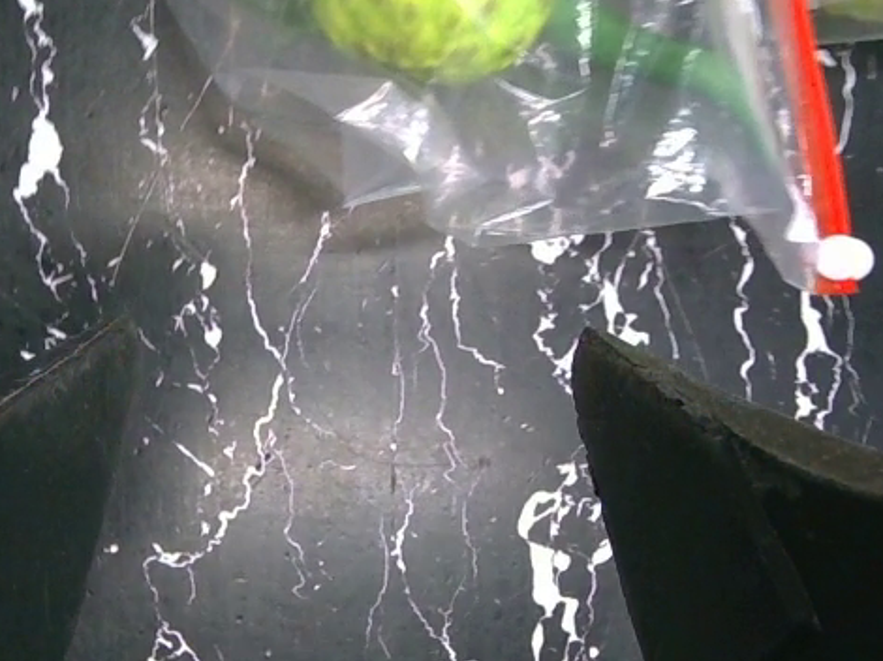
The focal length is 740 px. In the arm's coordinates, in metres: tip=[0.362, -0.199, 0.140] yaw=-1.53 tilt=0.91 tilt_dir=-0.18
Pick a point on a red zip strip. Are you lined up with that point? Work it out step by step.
Red zip strip: at (801, 36)
Going straight down, the gripper lands at: (269, 302)
Gap right in the picture: about 0.175 m
Gap up in the picture: about 0.093 m
Picture right, in the arm's axes = (cos(yaw), sin(yaw)) = (cos(-1.53), sin(-1.53)) = (0.041, -0.999)
Picture up, in the arm's axes = (-sin(yaw), cos(yaw)) = (0.999, 0.041)
Move = gap right * picture right + gap up * picture up = 0.175 * (0.041, -0.999) + 0.093 * (0.999, 0.041) = (0.100, -0.171) m
Goal = tip + move = (0.362, -0.199) + (0.100, -0.171) = (0.462, -0.370) m
Length of the move = sqrt(0.100^2 + (-0.171)^2) = 0.198 m
Lined up (within 0.02 m)? 0.198 >= 0.02, so no
